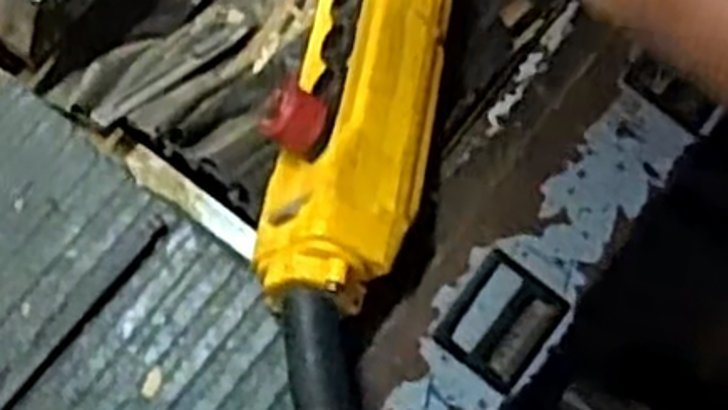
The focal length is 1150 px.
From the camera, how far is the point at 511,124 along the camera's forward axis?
1.965 ft

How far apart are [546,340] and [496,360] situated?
27 millimetres

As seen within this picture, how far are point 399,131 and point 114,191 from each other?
0.495 feet

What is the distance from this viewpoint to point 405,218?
0.548m

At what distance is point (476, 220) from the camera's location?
578 millimetres

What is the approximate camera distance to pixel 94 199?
1.933 ft

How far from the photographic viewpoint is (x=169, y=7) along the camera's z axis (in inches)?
26.41

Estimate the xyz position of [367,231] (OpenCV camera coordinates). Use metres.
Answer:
(0.001, 0.012, 0.533)

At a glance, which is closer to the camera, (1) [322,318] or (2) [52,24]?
(1) [322,318]

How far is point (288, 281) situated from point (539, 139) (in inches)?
6.13

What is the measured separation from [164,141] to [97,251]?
7.2 cm

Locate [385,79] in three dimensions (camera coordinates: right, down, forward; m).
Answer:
(0.011, -0.063, 0.574)

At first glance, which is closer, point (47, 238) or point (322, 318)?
point (322, 318)

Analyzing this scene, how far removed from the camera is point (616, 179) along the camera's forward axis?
583 millimetres

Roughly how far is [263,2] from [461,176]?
19.1 cm

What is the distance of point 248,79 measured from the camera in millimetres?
684

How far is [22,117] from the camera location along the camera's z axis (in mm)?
606

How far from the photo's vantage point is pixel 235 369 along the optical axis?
55.8cm

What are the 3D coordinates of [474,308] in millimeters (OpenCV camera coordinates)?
(54, 50, 565)

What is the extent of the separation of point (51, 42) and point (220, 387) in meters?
0.210
